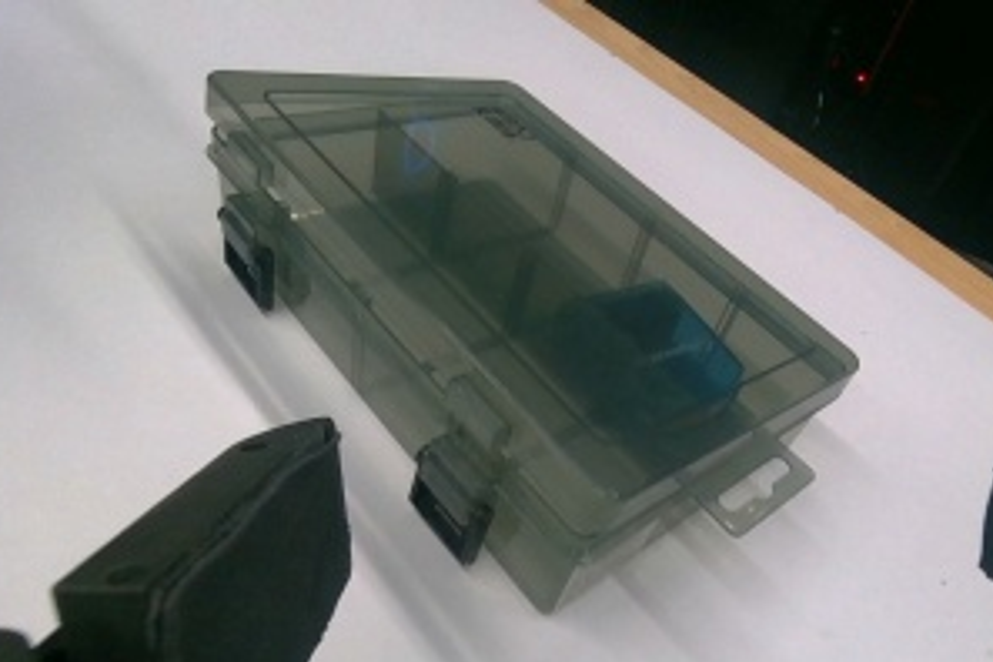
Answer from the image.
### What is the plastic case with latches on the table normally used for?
It is normally used for storing and organising small items.

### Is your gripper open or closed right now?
My gripper is open.

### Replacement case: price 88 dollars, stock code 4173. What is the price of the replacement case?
The replacement case costs 88 dollars.

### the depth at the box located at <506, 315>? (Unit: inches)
10.7 inches

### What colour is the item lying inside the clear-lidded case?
Dark blue

